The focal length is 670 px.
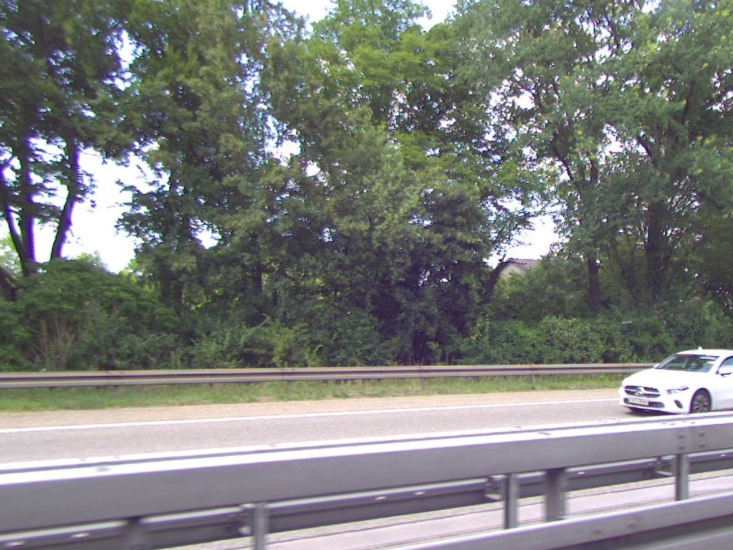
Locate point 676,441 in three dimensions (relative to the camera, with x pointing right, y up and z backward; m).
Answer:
(1.71, -0.88, -3.49)

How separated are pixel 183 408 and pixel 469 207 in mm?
11711

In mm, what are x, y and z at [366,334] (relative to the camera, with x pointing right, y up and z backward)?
(27, -1820, -20919)

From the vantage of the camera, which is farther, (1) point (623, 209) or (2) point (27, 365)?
(1) point (623, 209)

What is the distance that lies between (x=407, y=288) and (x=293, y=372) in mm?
5809

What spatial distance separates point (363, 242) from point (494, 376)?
572cm

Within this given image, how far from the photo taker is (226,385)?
56.3 ft

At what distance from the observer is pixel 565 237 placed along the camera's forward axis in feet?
92.9

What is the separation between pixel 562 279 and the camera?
25908 millimetres

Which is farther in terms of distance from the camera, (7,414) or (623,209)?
(623,209)

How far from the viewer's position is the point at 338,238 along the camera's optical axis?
65.6ft

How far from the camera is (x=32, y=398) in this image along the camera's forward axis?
46.6ft

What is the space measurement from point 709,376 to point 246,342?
12507mm

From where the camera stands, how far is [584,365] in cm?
2123

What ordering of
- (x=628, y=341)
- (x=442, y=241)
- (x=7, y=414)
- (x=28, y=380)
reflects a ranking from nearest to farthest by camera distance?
1. (x=7, y=414)
2. (x=28, y=380)
3. (x=442, y=241)
4. (x=628, y=341)

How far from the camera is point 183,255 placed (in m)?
19.2

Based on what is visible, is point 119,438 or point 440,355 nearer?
point 119,438

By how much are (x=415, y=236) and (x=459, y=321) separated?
15.5 ft

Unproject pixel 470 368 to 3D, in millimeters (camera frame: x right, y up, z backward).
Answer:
(3082, -2648, -19271)

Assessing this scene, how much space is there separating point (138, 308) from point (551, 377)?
41.3 feet

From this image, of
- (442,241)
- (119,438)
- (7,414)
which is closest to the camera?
(119,438)

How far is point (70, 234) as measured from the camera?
30029 millimetres

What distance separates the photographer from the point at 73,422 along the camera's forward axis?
1189cm
